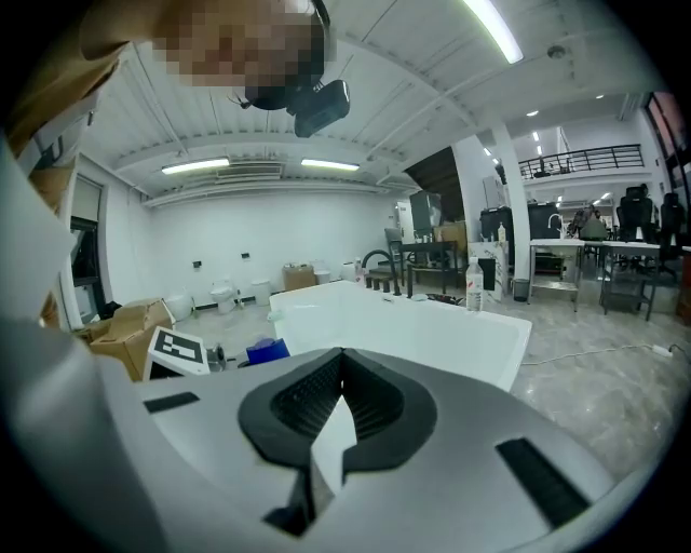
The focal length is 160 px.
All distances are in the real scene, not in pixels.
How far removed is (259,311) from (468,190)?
4.319 metres

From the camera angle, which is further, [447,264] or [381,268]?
[381,268]

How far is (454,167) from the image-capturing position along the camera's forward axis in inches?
108.46

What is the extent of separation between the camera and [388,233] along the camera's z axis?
4.723 meters

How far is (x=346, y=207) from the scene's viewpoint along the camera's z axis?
4231 mm

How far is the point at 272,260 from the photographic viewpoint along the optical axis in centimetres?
358.2

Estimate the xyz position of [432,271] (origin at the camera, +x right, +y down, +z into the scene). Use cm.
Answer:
(160.3, 0.3, 278.0)

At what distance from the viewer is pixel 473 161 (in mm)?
2411

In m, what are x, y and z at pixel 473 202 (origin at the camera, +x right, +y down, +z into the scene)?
(2.331, -1.255, 2.375)

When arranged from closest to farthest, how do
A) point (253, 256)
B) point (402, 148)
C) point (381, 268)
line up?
point (402, 148), point (253, 256), point (381, 268)

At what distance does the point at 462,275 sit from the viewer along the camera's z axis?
8.172 feet

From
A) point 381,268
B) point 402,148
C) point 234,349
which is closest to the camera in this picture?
point 234,349

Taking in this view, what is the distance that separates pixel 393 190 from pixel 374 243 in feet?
6.054

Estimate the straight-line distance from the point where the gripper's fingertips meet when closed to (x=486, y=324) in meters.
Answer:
0.687

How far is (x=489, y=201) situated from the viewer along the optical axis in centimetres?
260.5

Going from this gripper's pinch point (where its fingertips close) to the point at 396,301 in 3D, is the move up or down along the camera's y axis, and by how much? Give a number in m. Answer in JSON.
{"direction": "down", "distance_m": 0.123}

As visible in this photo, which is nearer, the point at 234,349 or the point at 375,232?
the point at 234,349

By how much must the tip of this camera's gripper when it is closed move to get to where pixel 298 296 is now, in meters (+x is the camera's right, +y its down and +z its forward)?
(-0.414, 0.173, 1.321)

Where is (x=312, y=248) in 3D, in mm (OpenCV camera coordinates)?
(-805, -558, 3949)

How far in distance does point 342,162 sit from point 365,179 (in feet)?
5.322

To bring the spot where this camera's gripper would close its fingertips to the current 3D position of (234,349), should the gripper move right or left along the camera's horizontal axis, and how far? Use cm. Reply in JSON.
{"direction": "left", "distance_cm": 123.3}

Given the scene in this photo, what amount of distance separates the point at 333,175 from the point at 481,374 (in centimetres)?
443.2

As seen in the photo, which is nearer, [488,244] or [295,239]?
[488,244]

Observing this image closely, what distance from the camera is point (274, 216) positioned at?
352.3cm

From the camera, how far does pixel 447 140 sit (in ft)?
6.814

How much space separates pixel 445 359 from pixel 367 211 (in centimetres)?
442.5

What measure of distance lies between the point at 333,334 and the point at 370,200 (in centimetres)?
416.7
